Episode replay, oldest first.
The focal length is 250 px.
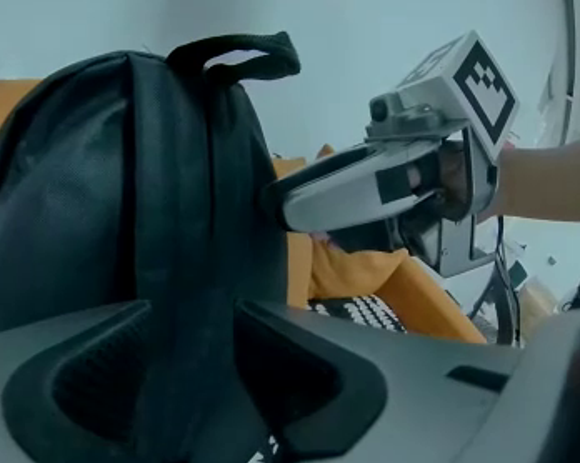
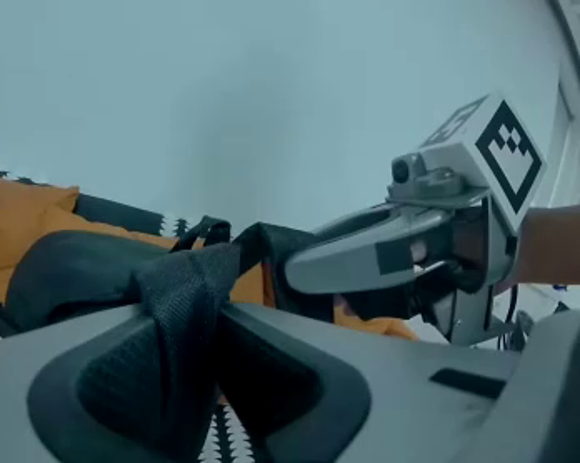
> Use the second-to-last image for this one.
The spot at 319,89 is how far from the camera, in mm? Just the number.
605
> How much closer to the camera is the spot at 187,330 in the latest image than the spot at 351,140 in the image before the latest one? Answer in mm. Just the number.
683
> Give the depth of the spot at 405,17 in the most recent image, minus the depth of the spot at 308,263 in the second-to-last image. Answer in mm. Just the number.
197
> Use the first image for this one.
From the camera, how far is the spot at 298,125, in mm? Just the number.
646
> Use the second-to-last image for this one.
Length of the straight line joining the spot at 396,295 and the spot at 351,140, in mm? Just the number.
581
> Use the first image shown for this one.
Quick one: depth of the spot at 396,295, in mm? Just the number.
983
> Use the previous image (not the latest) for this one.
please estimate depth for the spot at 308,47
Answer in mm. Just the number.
518
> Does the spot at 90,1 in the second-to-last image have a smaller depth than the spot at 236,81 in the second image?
yep
